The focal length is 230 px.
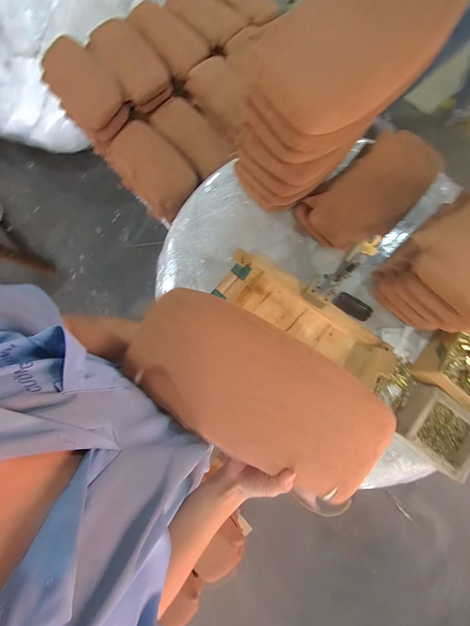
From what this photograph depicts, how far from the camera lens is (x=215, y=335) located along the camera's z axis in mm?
341

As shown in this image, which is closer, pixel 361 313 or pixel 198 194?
pixel 361 313

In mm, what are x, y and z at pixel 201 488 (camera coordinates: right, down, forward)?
(-59, 309, 400)

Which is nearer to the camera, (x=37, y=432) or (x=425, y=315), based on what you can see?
(x=37, y=432)

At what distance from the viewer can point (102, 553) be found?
0.173 m

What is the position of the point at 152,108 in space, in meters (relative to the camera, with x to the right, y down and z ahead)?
(-0.388, -0.968, 1.080)

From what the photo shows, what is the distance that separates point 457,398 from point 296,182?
70.8cm

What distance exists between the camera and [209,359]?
342 mm

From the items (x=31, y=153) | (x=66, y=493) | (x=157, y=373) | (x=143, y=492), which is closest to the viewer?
(x=66, y=493)

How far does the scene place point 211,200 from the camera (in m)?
0.794

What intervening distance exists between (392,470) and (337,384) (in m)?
0.572

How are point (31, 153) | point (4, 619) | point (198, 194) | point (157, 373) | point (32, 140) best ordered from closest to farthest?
point (4, 619)
point (157, 373)
point (198, 194)
point (32, 140)
point (31, 153)

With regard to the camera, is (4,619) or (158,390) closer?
(4,619)

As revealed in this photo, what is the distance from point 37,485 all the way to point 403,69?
0.799 metres

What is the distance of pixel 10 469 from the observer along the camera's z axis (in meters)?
0.162

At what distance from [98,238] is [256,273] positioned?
1.634m

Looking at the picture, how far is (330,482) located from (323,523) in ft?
4.889

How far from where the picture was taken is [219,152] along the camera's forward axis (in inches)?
46.84

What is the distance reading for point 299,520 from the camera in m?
1.426

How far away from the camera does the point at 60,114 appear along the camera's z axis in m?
1.540

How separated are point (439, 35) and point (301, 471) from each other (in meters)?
0.800

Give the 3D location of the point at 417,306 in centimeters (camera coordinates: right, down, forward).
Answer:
(46.9, -1.7, 58.7)

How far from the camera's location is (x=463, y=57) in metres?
1.418
